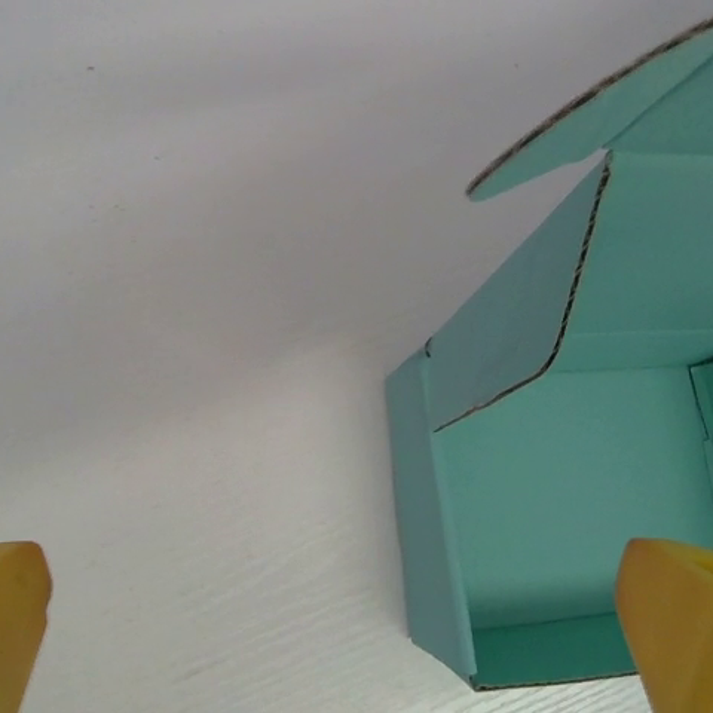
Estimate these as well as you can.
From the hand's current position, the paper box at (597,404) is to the right.
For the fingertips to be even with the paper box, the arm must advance 14.2 centimeters.
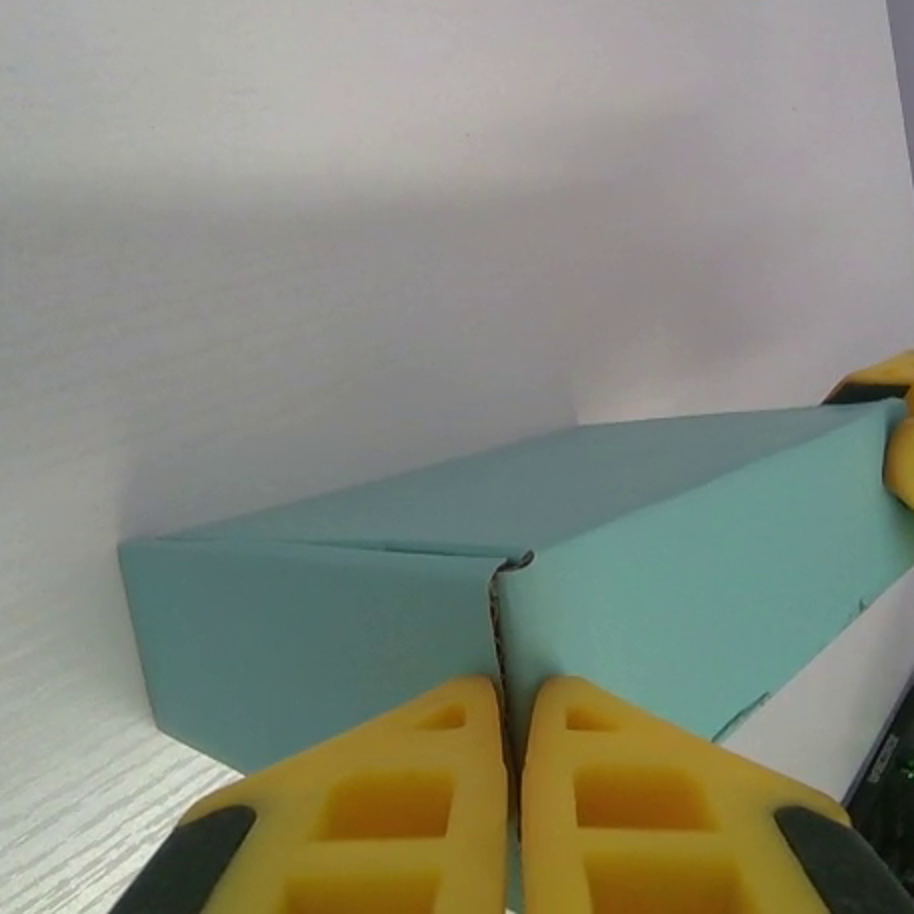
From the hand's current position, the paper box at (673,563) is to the right.
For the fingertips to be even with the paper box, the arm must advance 2.6 centimeters.
